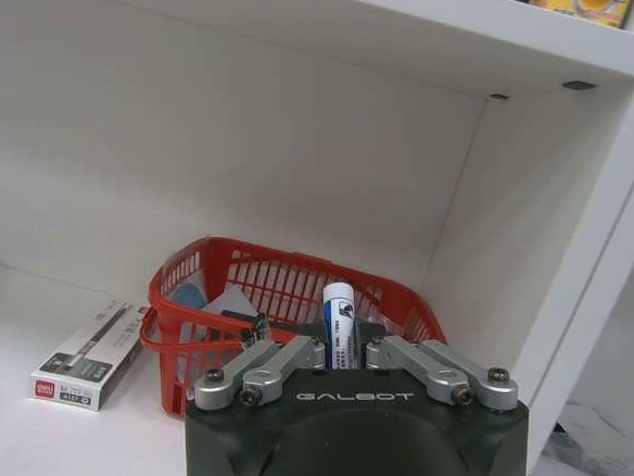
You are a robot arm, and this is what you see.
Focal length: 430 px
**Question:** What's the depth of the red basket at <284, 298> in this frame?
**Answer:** Approx. 48.7 centimetres

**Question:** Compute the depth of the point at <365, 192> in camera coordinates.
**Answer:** Approx. 46.5 centimetres

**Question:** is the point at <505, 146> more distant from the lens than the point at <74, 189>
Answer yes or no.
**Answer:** No

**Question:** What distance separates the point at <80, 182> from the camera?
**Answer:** Approx. 48.3 centimetres

